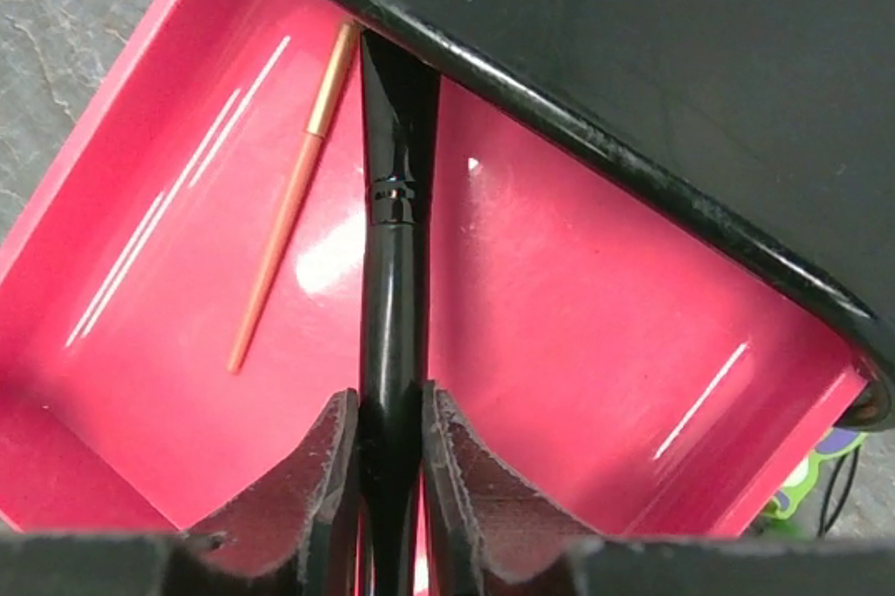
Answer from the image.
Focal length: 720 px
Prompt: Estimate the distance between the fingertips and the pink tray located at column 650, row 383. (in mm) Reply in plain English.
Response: The distance from the fingertips to the pink tray located at column 650, row 383 is 66 mm.

